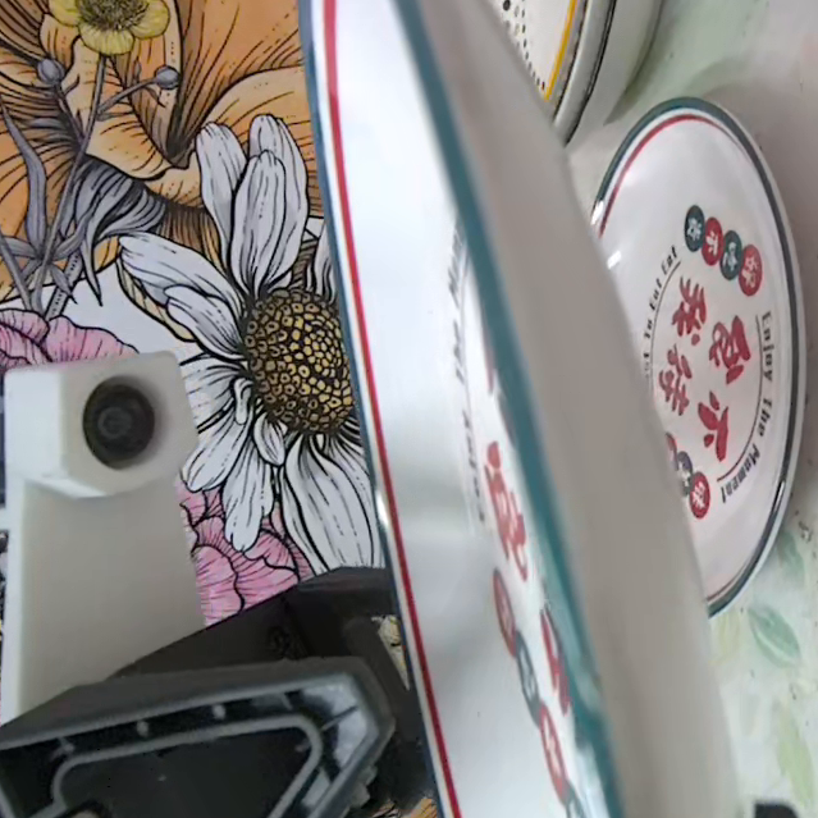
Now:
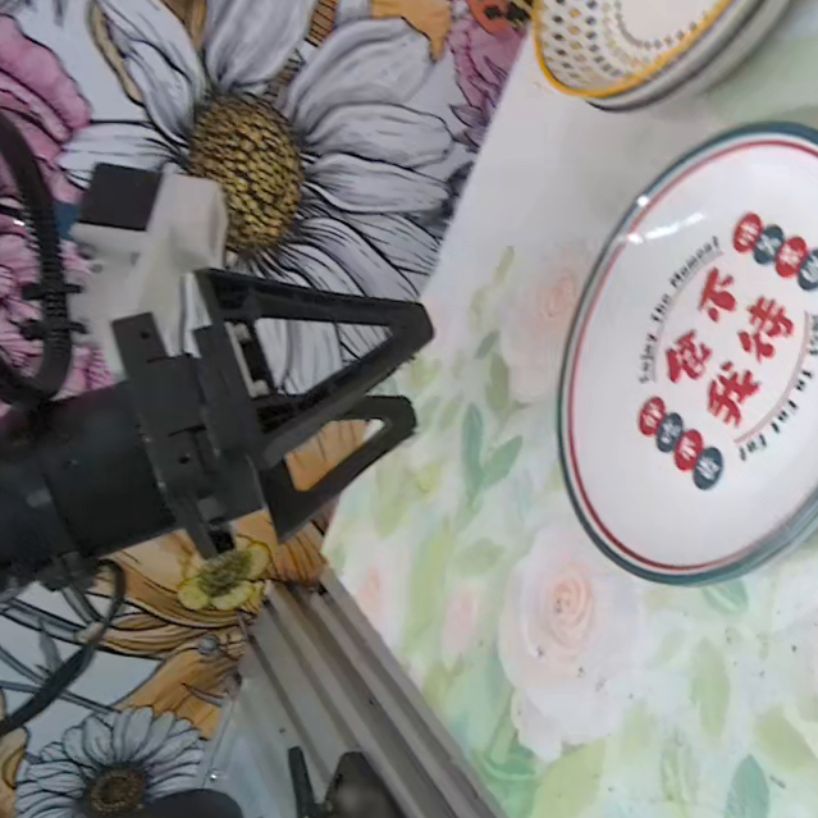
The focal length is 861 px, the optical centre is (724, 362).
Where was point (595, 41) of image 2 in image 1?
hidden
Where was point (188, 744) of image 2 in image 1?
out of view
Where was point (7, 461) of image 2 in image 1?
moved
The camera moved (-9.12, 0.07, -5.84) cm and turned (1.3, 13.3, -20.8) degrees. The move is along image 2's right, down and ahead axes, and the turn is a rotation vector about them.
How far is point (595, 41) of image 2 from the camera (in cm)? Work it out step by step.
In image 1: hidden, so can't triangulate
Estimated depth ≈ 51.1 cm
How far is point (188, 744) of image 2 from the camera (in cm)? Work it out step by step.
In image 1: out of view, so can't triangulate
Estimated depth ≈ 68.2 cm
